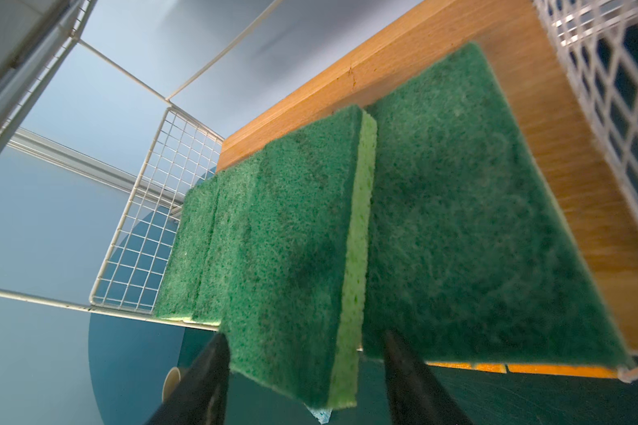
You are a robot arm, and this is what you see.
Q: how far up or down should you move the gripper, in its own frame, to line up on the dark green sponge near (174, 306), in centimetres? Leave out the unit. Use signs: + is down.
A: 8.6
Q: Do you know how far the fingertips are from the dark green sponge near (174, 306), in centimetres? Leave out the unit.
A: 16.5
